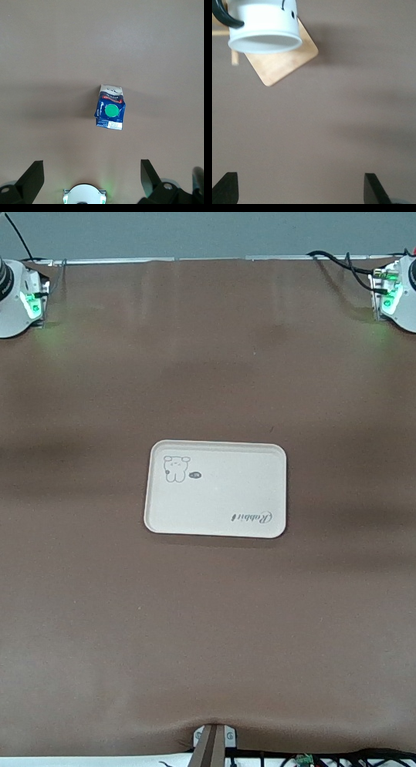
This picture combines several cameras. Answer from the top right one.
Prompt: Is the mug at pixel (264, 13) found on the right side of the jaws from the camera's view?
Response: No.

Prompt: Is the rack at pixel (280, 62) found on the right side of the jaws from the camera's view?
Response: No.

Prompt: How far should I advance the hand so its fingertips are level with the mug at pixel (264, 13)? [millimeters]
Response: Still 92 millimeters.

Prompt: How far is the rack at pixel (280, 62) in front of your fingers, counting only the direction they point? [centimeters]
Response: 38 centimeters ahead.

